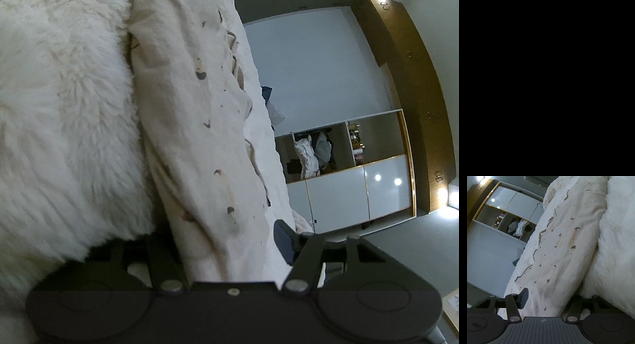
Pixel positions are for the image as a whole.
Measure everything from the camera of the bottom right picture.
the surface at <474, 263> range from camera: 202.7 cm.
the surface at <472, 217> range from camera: 171.1 cm.
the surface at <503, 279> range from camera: 227.3 cm.
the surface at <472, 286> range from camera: 201.1 cm.
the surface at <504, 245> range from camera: 215.0 cm.
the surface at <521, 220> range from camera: 197.1 cm.
